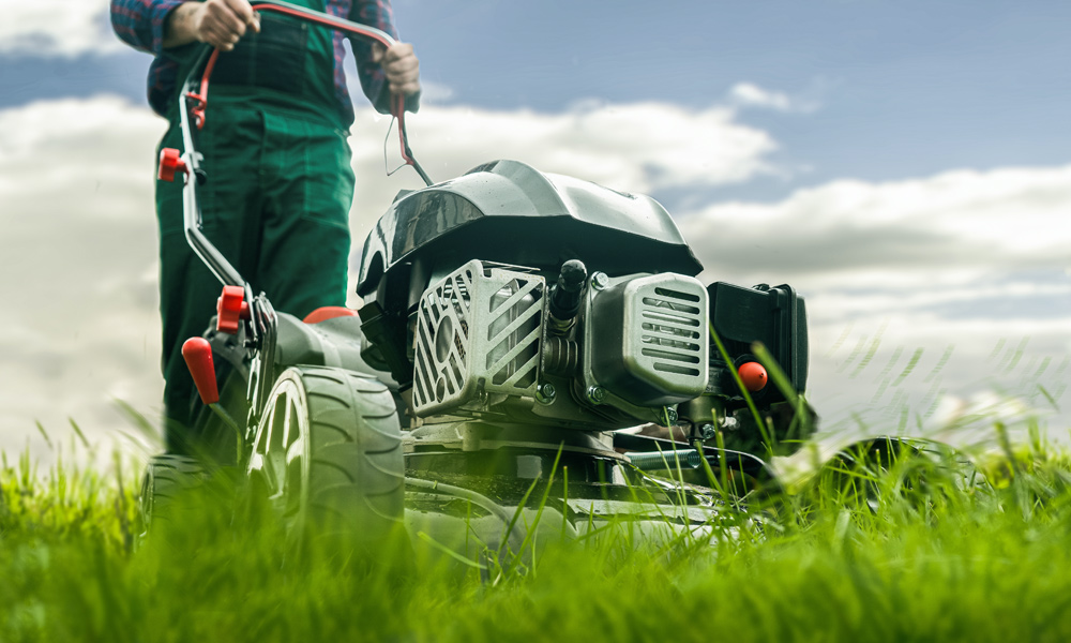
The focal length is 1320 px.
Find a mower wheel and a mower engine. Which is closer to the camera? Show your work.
Mower wheel: at (331, 454), depth ≈ 115.9 cm
Mower engine: at (560, 345), depth ≈ 138.4 cm
Comparison: 115.9 < 138.4
Answer: mower wheel
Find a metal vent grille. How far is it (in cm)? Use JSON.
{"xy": [472, 347], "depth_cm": 132.1}
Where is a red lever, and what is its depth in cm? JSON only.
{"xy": [201, 368], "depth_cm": 150.5}
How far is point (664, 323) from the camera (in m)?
1.345
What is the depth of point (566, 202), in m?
1.442
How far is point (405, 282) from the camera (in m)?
1.560
